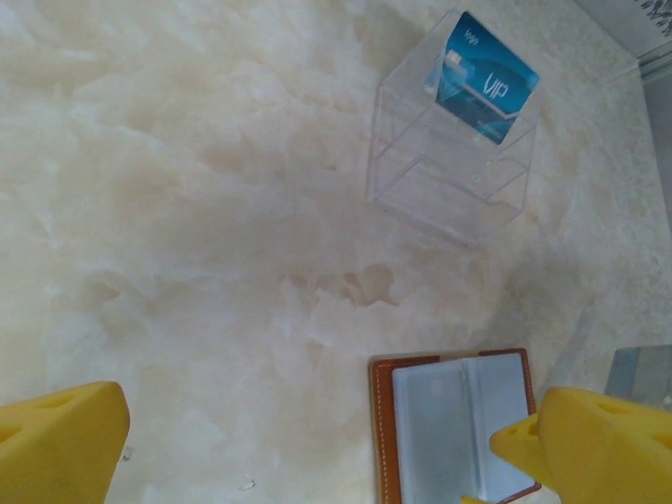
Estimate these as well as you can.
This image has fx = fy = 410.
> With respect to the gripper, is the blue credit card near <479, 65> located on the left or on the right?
Right
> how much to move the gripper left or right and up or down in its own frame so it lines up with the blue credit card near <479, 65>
98 millimeters right, 66 millimeters up
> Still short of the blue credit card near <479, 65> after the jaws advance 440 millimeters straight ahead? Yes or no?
No
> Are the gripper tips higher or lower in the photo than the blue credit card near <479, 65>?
Lower
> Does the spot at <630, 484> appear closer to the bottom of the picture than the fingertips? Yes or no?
Yes
